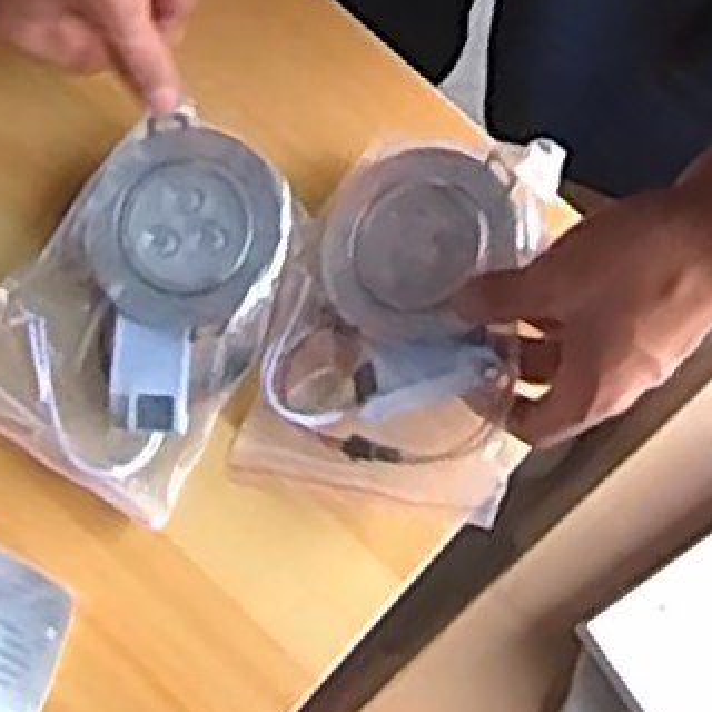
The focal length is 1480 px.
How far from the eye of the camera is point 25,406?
1.952ft

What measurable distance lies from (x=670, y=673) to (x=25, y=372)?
1.268 ft

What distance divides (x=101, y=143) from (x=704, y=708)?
43.0 centimetres

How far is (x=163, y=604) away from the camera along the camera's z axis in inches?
23.30

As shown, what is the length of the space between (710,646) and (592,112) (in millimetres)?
287

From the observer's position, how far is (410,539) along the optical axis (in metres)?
0.600

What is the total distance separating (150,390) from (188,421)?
2.0 cm

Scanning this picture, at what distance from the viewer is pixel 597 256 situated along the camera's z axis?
0.501m

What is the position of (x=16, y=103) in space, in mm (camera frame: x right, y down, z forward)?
(-144, -107, 624)

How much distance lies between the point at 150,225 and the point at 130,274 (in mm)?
22

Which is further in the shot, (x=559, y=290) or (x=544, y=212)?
(x=544, y=212)

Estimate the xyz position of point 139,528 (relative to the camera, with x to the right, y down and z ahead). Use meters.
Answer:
(-0.087, 0.069, 0.595)

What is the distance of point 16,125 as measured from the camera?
24.52 inches

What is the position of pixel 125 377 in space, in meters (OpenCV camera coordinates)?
(-0.091, 0.008, 0.588)

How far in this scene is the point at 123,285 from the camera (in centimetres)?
59.1

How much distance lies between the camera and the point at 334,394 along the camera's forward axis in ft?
1.976

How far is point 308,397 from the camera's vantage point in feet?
1.977

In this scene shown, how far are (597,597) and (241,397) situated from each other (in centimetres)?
33.0

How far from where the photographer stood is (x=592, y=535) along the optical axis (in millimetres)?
854
